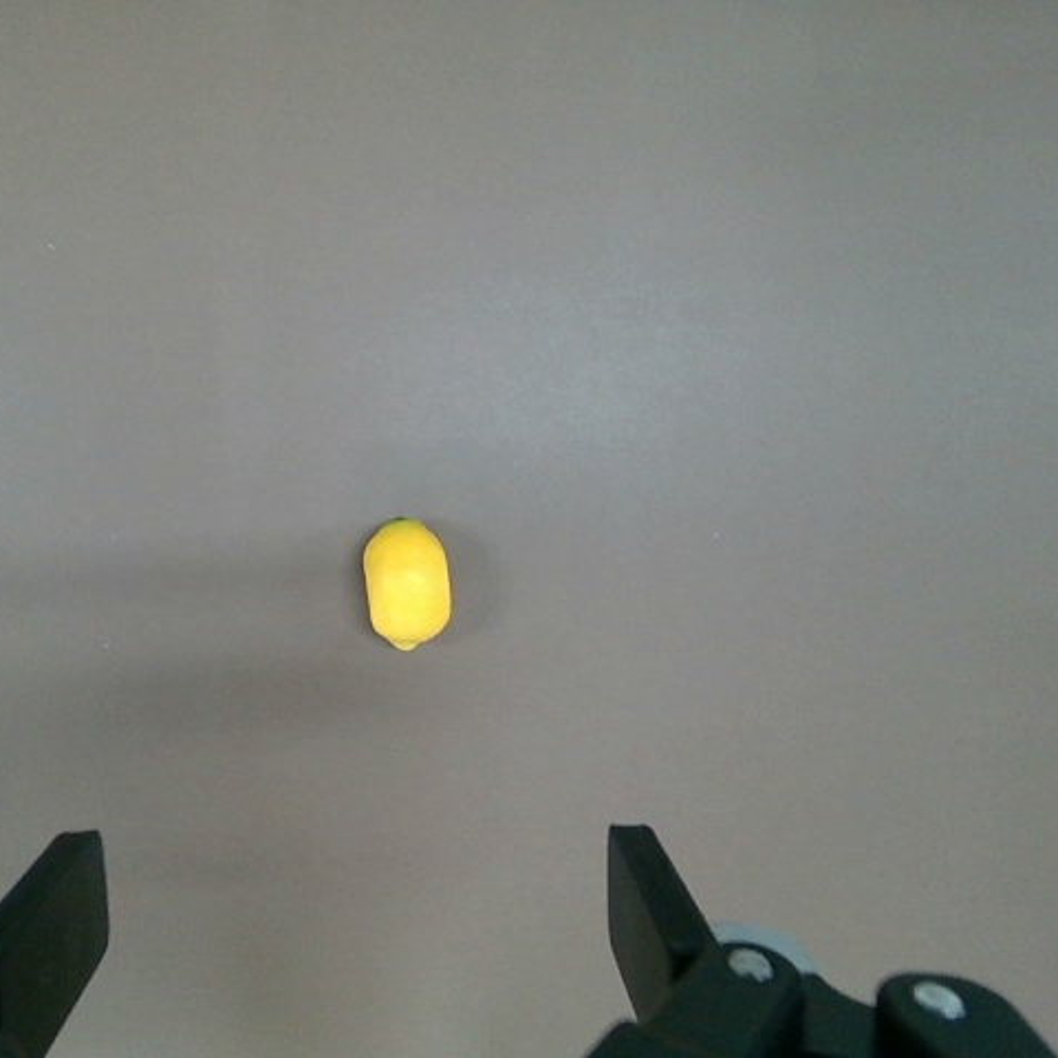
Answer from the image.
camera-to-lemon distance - 22.5 in.
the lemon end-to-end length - 3.5 in.
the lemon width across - 2.2 in.
